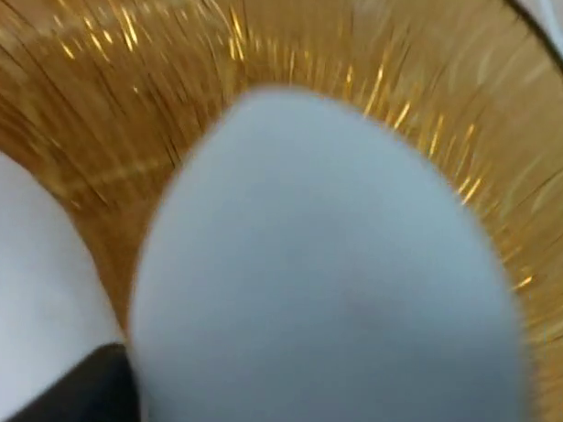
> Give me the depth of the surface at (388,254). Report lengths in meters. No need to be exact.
approx. 0.13 m
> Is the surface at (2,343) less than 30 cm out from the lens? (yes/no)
yes
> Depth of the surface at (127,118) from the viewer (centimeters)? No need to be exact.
approx. 20 cm
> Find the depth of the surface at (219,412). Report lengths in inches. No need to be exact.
approx. 5 in
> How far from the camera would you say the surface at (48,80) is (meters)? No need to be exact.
approx. 0.20 m
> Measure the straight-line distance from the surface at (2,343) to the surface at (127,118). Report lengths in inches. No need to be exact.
approx. 3 in
